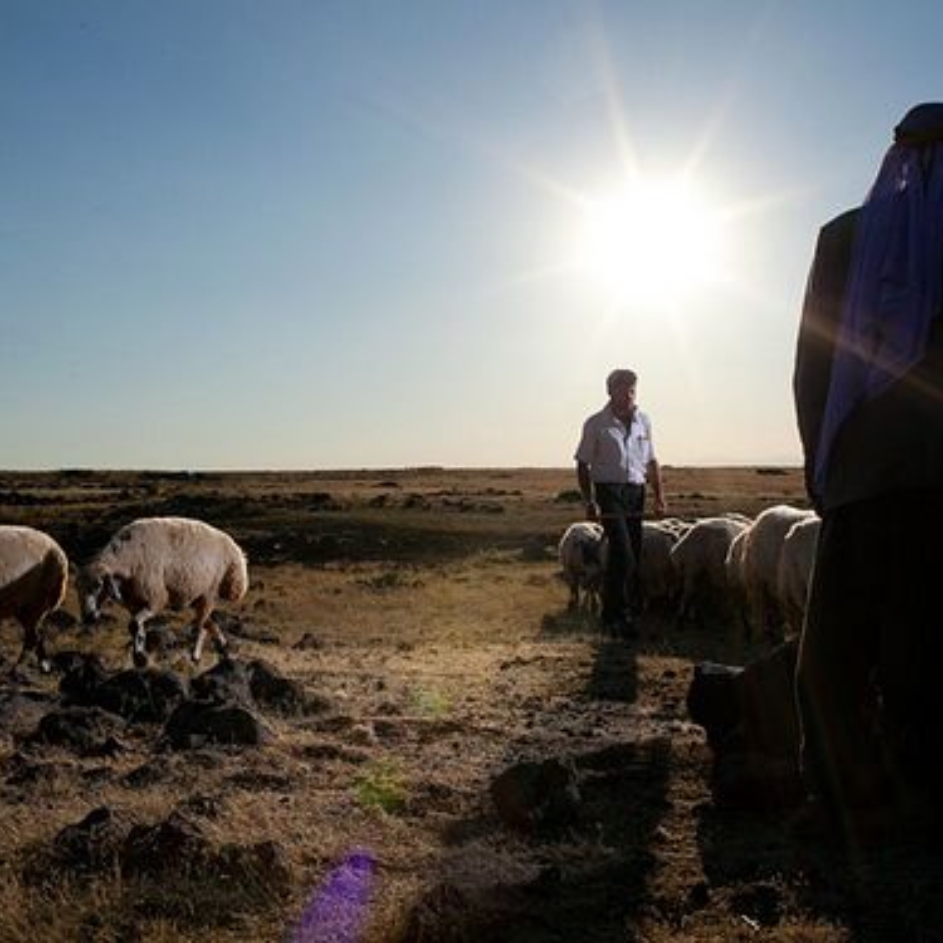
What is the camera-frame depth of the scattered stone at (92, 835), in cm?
457.8
